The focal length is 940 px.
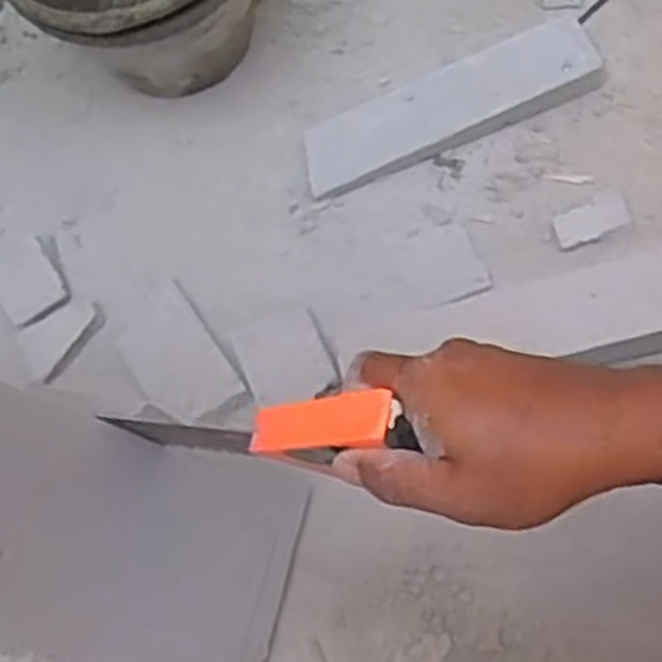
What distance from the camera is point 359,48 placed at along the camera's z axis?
0.997m

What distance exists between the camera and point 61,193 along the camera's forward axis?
0.986m

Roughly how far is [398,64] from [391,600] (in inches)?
20.85

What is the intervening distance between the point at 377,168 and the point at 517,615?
16.98 inches

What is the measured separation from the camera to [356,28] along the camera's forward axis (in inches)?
39.63

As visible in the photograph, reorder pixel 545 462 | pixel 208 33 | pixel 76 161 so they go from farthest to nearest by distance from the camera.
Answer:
pixel 76 161
pixel 208 33
pixel 545 462

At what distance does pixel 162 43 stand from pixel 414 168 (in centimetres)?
26.8

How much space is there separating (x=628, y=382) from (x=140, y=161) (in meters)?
0.706

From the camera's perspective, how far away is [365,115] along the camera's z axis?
934 millimetres

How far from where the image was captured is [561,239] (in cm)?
87.5

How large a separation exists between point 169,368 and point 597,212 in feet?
1.388

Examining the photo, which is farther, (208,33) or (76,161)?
(76,161)

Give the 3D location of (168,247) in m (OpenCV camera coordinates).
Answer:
(-0.159, -0.085, 0.951)

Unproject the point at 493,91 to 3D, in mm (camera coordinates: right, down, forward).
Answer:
(162, -240, 909)

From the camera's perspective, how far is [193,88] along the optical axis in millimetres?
982

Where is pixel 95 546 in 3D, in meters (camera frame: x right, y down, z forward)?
(-0.120, 0.110, 0.530)

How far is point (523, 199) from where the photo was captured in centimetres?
90.2

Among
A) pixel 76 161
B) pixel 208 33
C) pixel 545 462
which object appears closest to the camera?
pixel 545 462

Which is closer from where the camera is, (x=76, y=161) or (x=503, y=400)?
(x=503, y=400)

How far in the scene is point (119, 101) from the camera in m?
1.017

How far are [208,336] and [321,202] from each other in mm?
169

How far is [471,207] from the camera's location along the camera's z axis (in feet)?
2.985
